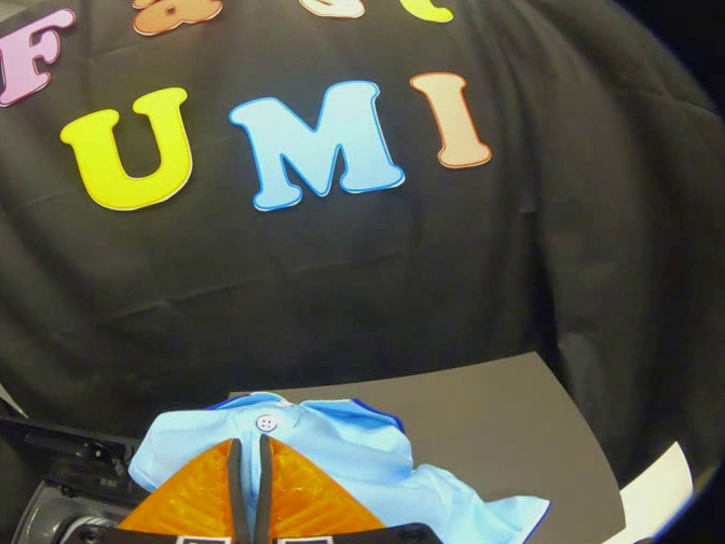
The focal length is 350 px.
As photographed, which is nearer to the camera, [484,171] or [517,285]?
[484,171]

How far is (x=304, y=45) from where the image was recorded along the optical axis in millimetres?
643

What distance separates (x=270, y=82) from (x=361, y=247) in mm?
494

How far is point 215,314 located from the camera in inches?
30.57

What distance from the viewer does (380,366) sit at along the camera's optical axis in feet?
3.110

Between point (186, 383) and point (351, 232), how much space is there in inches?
24.37

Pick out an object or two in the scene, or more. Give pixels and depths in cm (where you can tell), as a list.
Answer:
- small white button [265, 423]
- dark raised lid [49, 437]: 24.5 cm
- dark grey tabletop [507, 419]: 39.3 cm
- light blue shirt [378, 478]
- white strip [647, 505]
- washing machine [65, 511]: 27.0 cm

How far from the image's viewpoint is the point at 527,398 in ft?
1.363

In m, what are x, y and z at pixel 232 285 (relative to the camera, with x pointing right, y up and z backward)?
(-0.304, -0.035, -0.777)

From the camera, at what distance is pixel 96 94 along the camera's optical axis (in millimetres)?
516

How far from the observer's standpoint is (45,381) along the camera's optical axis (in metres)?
0.580

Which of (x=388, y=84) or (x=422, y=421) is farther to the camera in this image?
(x=388, y=84)

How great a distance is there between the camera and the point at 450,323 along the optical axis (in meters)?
0.966

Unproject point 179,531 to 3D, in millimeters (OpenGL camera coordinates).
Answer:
(-40, -77, -55)

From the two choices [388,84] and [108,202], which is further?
[388,84]

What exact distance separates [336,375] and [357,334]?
15.0cm

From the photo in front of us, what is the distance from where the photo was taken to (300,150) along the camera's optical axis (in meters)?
0.728

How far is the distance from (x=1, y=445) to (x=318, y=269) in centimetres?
97.1
